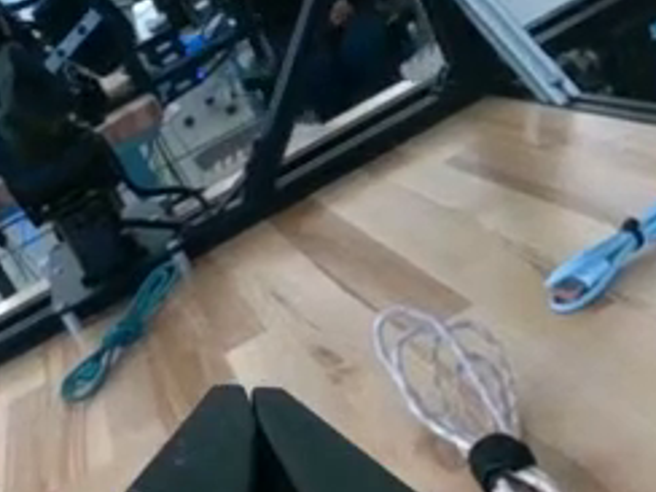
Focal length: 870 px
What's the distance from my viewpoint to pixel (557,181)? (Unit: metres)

0.601 m

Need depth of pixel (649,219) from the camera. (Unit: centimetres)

48.3 cm

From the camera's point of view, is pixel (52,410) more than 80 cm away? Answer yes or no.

No

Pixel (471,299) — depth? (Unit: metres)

0.507 m

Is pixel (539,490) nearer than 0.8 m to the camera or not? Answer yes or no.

Yes

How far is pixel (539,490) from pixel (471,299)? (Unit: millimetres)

177 mm

